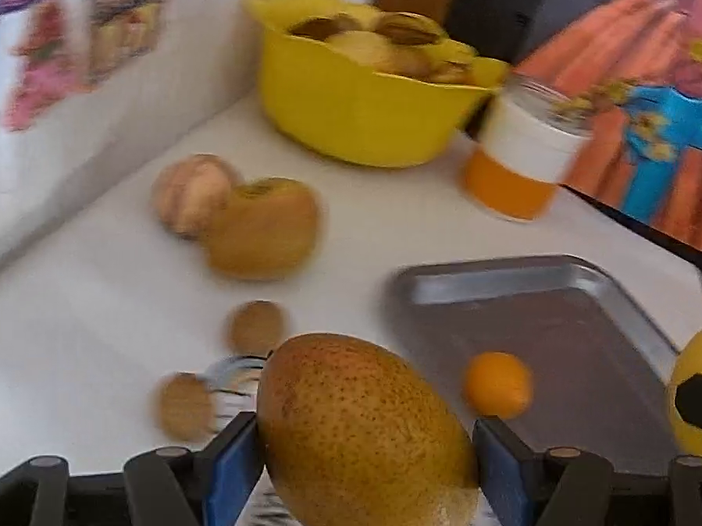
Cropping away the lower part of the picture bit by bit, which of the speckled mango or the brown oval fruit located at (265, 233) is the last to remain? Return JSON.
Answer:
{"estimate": "the brown oval fruit"}
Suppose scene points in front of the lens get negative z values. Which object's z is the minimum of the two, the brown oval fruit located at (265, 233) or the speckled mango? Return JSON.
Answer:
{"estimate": "the brown oval fruit"}
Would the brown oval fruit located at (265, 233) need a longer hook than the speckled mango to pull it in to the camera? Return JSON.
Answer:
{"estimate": "yes"}
